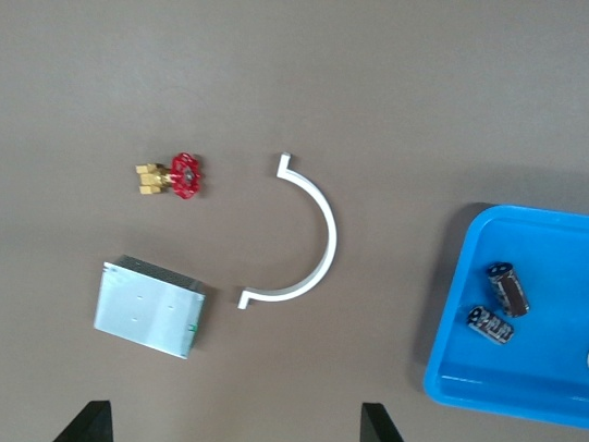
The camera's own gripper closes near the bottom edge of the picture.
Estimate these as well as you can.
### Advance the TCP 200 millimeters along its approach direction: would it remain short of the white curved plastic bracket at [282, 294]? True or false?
true

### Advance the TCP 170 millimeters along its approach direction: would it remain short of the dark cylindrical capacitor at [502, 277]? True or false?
true

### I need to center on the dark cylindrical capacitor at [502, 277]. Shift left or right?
right

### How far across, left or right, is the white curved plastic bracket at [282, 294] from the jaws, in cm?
right: 3.4 centimeters

